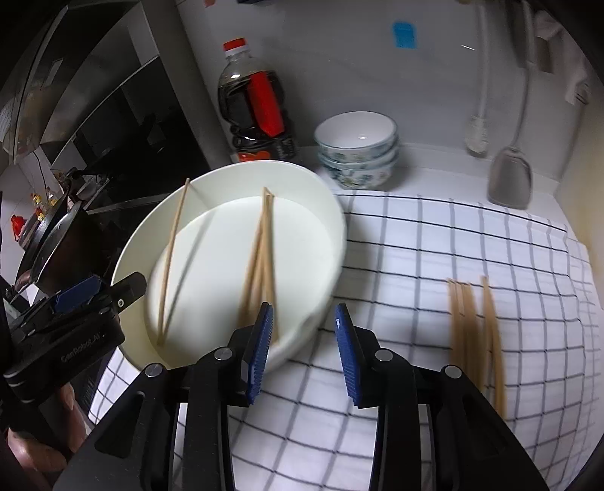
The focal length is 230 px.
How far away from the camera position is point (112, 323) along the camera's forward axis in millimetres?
85

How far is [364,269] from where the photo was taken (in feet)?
0.853

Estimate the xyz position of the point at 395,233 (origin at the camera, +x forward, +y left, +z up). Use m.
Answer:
(0.275, -0.115, 0.030)

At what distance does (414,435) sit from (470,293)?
234 millimetres

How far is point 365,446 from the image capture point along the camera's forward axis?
0.491 feet

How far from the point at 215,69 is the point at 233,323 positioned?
1.364 ft

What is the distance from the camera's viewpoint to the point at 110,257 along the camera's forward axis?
0.313 meters

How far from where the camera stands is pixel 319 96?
315mm

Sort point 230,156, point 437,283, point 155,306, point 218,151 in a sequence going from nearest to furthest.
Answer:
point 437,283, point 155,306, point 218,151, point 230,156

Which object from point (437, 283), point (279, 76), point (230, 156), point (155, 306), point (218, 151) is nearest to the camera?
point (437, 283)

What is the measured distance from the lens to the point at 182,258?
29.6cm

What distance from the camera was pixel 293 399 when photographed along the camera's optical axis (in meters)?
0.189

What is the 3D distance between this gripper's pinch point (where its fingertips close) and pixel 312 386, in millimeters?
107

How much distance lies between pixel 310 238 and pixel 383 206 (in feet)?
0.362

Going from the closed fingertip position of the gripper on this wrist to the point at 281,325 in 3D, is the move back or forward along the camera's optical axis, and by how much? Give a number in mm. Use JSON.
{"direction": "forward", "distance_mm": 86}

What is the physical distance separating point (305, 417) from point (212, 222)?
0.285 meters

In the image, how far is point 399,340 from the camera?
20.6 centimetres

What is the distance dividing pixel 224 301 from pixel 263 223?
109 mm

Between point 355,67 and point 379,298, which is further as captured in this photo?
point 355,67

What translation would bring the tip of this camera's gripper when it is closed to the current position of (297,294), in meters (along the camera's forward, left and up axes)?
(0.103, 0.007, 0.000)

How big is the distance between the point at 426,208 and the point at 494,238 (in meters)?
0.110

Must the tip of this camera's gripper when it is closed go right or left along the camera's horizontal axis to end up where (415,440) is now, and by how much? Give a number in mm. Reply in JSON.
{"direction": "right", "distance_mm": 27}

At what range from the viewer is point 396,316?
0.220 metres

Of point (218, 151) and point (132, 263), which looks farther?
point (218, 151)

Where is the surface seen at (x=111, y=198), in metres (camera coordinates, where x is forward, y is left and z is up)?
(0.532, 0.607, 0.187)

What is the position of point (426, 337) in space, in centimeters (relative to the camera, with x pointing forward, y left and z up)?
(19.9, -12.2, -8.0)

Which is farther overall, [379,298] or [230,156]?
[230,156]
